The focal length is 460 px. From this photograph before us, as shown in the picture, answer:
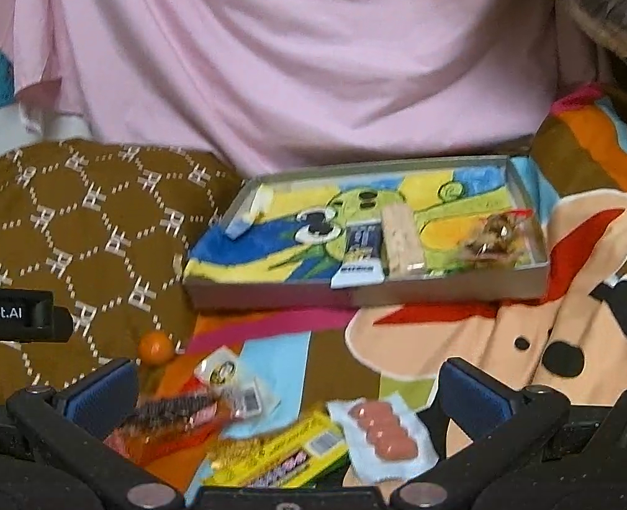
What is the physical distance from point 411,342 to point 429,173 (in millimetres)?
286

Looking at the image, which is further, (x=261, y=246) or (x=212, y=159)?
(x=212, y=159)

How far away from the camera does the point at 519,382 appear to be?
326mm

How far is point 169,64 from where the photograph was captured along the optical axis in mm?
613

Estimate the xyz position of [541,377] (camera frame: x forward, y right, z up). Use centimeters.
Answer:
(29.6, 16.4, -8.8)

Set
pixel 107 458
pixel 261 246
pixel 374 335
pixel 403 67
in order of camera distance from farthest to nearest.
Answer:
1. pixel 403 67
2. pixel 261 246
3. pixel 374 335
4. pixel 107 458

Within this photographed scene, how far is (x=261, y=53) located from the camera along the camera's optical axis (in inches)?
24.96

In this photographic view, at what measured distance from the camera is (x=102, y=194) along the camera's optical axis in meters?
0.531

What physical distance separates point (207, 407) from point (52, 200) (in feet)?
1.115

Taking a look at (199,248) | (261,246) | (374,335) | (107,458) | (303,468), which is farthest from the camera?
(261,246)

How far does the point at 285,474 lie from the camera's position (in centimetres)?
28.8

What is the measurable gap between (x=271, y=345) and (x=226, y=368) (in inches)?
1.78

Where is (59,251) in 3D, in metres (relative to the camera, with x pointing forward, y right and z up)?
(0.473, -0.288, 0.004)

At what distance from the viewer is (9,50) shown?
2.000 ft

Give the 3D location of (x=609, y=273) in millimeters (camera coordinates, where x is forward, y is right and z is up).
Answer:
(344, 258, -16)

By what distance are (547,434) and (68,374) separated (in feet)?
1.428

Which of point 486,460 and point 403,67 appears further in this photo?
point 403,67

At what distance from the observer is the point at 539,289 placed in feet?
1.227

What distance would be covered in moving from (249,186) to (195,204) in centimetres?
8.9

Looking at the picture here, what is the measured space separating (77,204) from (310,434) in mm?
397

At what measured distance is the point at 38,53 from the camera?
62.8 centimetres

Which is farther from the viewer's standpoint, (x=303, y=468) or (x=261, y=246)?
(x=261, y=246)

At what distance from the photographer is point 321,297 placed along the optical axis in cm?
42.5
